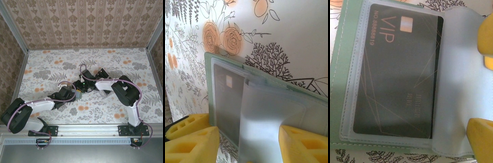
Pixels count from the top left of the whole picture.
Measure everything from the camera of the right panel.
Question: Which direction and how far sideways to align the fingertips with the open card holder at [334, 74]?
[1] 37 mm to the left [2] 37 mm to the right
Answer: 1

